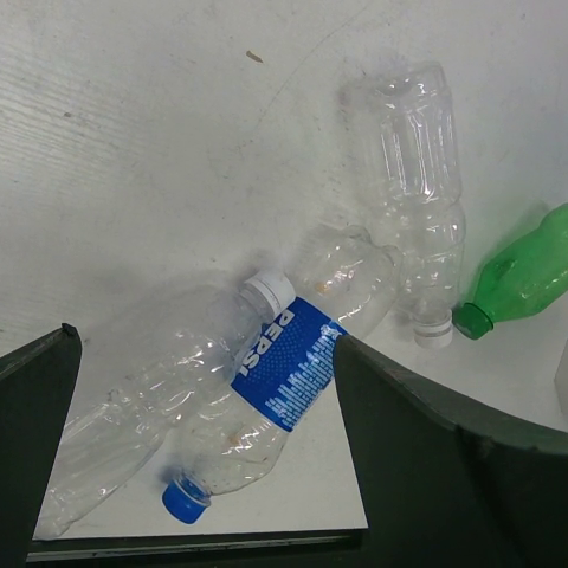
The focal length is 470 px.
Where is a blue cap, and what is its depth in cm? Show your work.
Position in the image: (184, 499)
Opposite edges: (168, 486), (202, 514)
Apparent span = √((202 − 168)² + (514 − 486)²) = 44 px
Physical span ≈ 2.9 cm
Distance from the camera = focal length × physical span / apparent span = 470 × 2.9 / 44 = 31.0 cm
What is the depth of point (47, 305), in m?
0.275
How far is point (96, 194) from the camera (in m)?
0.272
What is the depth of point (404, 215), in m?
0.356
